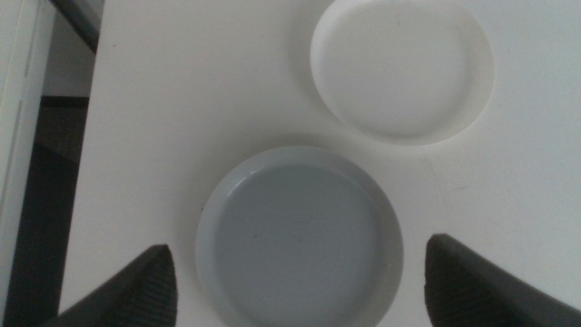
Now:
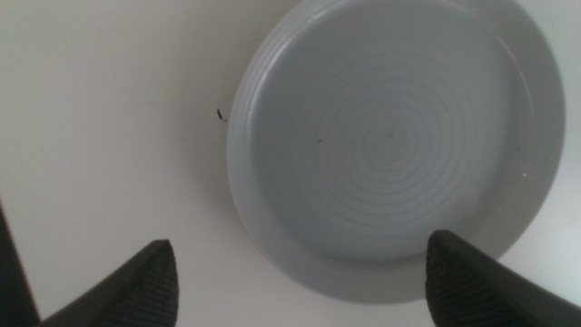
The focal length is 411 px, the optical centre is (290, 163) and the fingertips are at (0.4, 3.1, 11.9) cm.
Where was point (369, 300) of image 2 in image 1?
out of view
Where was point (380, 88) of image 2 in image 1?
[295, 211]
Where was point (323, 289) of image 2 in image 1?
out of view
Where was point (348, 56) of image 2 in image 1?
[277, 191]
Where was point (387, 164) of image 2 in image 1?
[296, 258]
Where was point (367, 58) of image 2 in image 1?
[288, 194]
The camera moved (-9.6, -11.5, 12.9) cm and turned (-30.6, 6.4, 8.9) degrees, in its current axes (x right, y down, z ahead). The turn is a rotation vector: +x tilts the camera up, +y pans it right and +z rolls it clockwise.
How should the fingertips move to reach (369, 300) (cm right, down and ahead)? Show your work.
In image 1: out of view, so can't triangulate
Estimated depth ≈ 24.2 cm
Right of the camera = (x − centre x) × depth ÷ focal length = (369 − 290) × 24.2 ÷ 411 = 4.7 cm
Down from the camera = (y − centre y) × depth ÷ focal length = (300 − 163) × 24.2 ÷ 411 = 8.1 cm
From the fingertips = (right, down, depth) − fingertips = (4.7, 8.1, 24.2) − (0.4, 3.1, 11.9) = (4.3, 5.0, 12.3) cm
Would the fingertips close on that exact spot? no
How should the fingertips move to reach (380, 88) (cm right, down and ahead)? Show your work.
In image 1: (295, 211)
Lens distortion: small
Corrected for the turn = (295, 211) rotated by (30.6, -6.4, -8.9) degrees = (236, -17)
Parallax in x = 236 − 380 = -144 px
Pixels from centre = 236 − 290 = -54 px
Depth = (focal length × move right − pixels from centre × move ahead) ÷ parallax = (411 × (-9.6) − (-54) × 12.9) ÷ (-144) = (-3945.6 − (-696.6)) ÷ (-144) = -3249 ÷ (-144) = 22.6 cm
Right of the camera = (x − centre x) × depth ÷ focal length = (380 − 290) × 22.6 ÷ 411 = 4.9 cm
Down from the camera = (y − centre y) × depth ÷ focal length = (88 − 163) × 22.6 ÷ 411 = -4.1 cm
From the fingertips = (right, down, depth) − fingertips = (4.9, -4.1, 22.6) − (0.4, 3.1, 11.9) = (4.5, -7.2, 10.7) cm
Would the fingertips close on that exact spot? no
